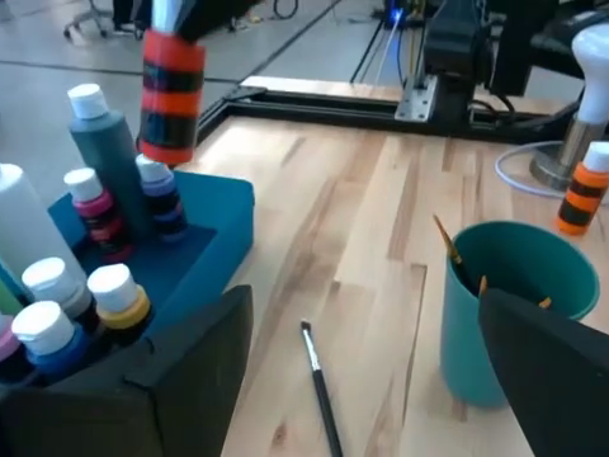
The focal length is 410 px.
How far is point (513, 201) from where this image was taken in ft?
1.583

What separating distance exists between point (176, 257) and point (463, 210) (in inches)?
12.95

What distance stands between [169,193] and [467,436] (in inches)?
13.48

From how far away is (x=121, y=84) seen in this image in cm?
316.0

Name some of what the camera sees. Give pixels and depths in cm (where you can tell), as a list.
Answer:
- seemingly red-and-black-banded bottle (170, 94): 23.6 cm
- tray (218, 221)

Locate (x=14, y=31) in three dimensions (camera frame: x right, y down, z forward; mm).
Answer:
(-2947, -2012, 4359)

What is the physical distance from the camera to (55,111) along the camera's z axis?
2.874 metres

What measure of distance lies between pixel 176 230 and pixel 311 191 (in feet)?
0.562

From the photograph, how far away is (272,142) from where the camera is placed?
0.628m

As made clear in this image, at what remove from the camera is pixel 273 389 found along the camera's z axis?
1.048 feet

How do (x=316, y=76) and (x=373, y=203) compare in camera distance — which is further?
(x=316, y=76)

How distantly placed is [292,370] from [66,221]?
0.280 metres

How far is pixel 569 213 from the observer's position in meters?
0.422

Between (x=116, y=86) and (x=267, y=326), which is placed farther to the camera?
(x=116, y=86)

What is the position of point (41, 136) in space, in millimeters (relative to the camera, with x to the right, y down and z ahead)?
(-1597, -560, 2588)

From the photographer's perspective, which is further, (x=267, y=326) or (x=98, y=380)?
(x=267, y=326)

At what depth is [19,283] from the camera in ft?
1.170

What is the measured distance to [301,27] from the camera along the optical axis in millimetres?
4163
